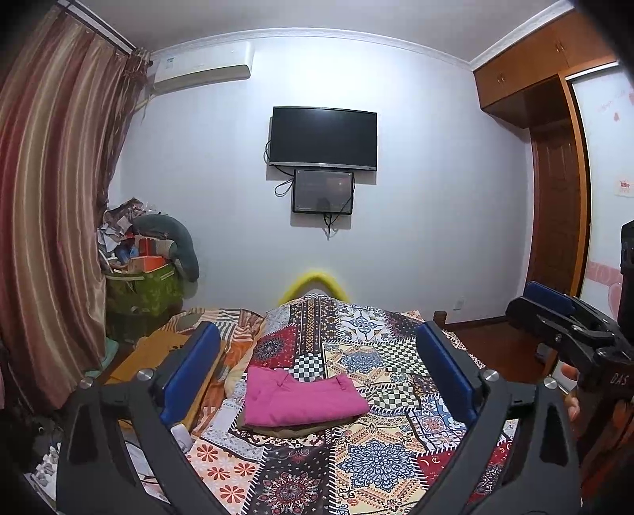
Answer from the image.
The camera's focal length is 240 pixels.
Prompt: If you measured from the camera, how much farther would the spot at (134, 111) be than the brown garment at (285, 431)?
Response: 0.99 meters

Prompt: I want to know how far the brown garment at (285, 431) is from the patchwork bedspread at (396, 357).
Response: 0.45 meters

Prompt: Estimate depth: the spot at (158, 125).
Response: 1.46 meters

Prompt: For this image, determine the depth of the patchwork bedspread at (396, 357).
Response: 0.71 meters

Prompt: Which is nearer to us in this shot, the spot at (413, 298) or the spot at (307, 338)?
Response: The spot at (307, 338)

Prompt: Is the spot at (180, 311) more remote from the camera than the spot at (143, 224)? Yes or no?
Response: Yes

